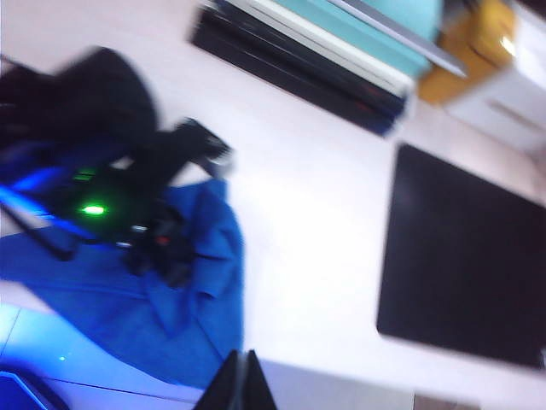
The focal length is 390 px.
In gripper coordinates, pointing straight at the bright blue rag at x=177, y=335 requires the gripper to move down.
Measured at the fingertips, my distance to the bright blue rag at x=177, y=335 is 296 mm.
